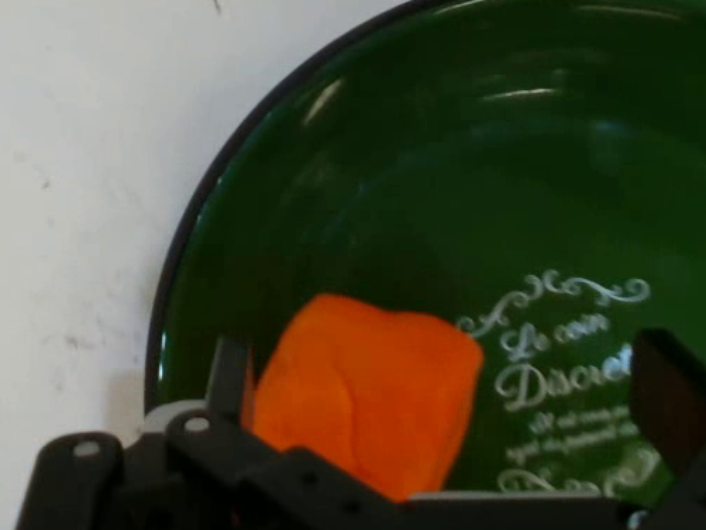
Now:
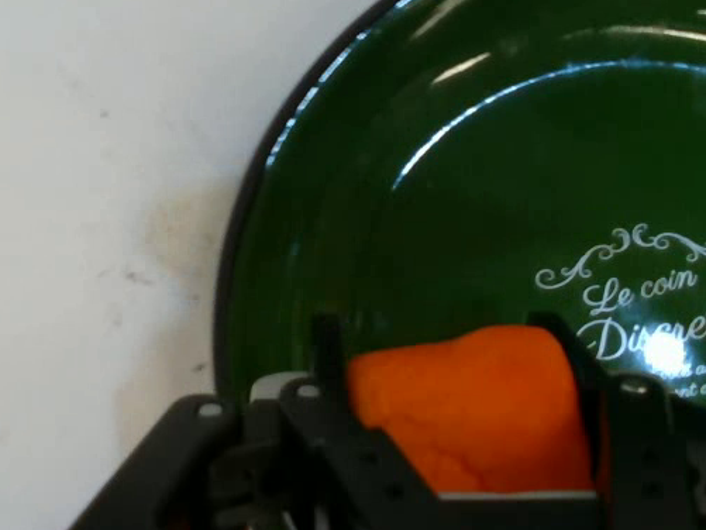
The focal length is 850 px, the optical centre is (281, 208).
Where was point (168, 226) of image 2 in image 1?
[109, 290]
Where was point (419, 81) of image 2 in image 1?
[331, 147]
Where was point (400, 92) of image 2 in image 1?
[320, 155]
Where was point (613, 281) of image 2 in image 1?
[529, 326]
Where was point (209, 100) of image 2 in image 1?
[146, 169]
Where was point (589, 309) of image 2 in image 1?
[508, 355]
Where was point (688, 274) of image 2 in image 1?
[599, 317]
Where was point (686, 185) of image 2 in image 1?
[592, 233]
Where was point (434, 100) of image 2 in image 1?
[349, 164]
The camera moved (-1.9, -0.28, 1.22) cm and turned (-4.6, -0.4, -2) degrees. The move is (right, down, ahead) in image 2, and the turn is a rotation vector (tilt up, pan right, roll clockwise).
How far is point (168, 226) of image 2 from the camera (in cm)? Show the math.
Match in image 1: (109, 290)
Lens distortion: small
With the camera's turn undone = (109, 290) rotated by (4.6, 0.4, 2) degrees = (114, 216)
Parallax in x = 114 − 168 = -54 px
Pixels from centre = 114 − 281 = -167 px
Depth = (focal length × move right − pixels from centre × move ahead) ÷ parallax = (850 × (-1.9) − (-167) × 1.22) ÷ (-54) = (-1615 − (-203.74)) ÷ (-54) = -1411.26 ÷ (-54) = 26.1 cm
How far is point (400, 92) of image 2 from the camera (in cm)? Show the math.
Match in image 1: (320, 155)
Lens distortion: small
With the camera's turn undone = (320, 155) rotated by (4.6, 0.4, 2) degrees = (329, 87)
Parallax in x = 329 − 400 = -71 px
Pixels from centre = 329 − 281 = 48 px
Depth = (focal length × move right − pixels from centre × move ahead) ÷ parallax = (850 × (-1.9) − 48 × 1.22) ÷ (-71) = (-1615 − 58.56) ÷ (-71) = -1673.56 ÷ (-71) = 23.6 cm
